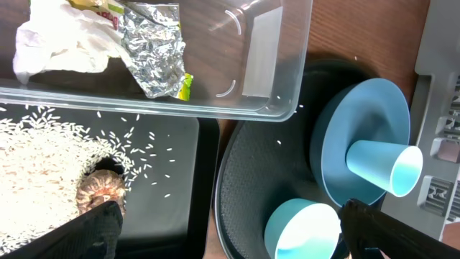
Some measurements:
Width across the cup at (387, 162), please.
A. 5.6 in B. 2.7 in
B
